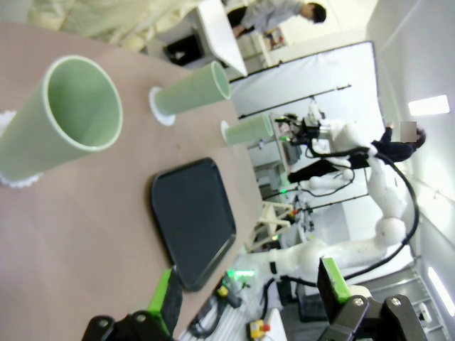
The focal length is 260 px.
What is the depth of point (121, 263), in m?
0.369
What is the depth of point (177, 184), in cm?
57.4
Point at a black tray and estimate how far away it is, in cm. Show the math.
Location: (192, 211)
Endpoints: (178, 167), (211, 274)
Span in pixels = sqrt((211 - 178)^2 + (274 - 167)^2) = 112 px
True span ≈ 26.5 cm
Distance from the camera = focal length * true span / span in pixels = 260 * 26.5 / 112 = 61.5 cm
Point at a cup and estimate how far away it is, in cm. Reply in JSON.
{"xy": [70, 118], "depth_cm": 23.5}
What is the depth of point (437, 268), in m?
2.691
